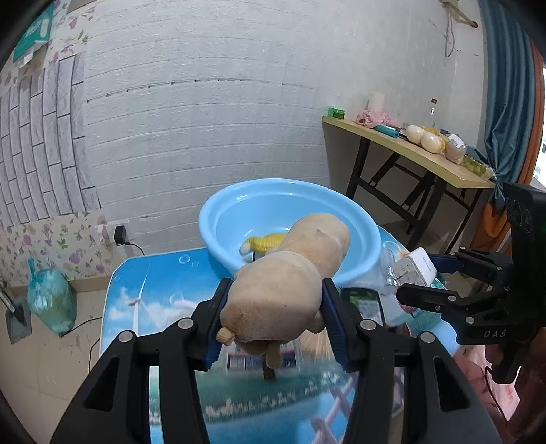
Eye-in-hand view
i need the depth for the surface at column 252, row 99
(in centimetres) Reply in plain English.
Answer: Seen from the camera, the surface at column 252, row 99 lies at a depth of 63.3 centimetres.
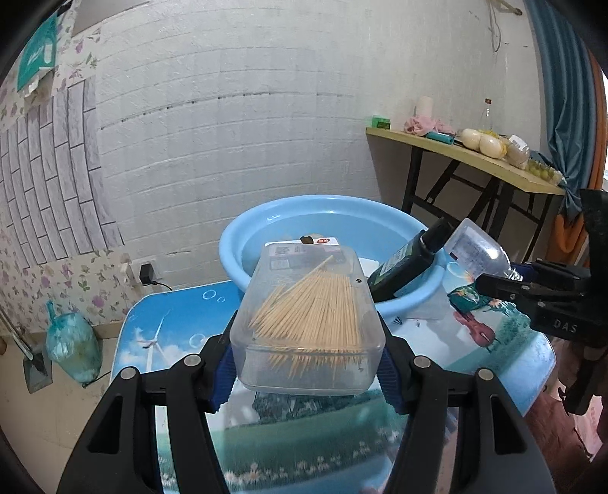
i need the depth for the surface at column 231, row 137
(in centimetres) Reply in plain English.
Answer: Seen from the camera, the surface at column 231, row 137 lies at a depth of 59.6 centimetres.
